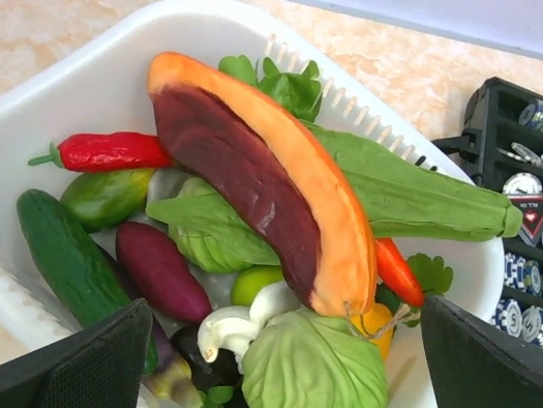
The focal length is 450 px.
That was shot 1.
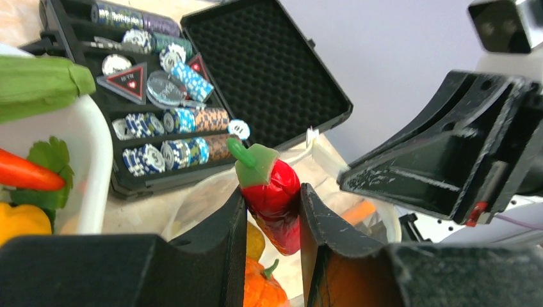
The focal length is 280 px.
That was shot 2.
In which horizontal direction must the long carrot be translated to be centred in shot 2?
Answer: right
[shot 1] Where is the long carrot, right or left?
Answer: right
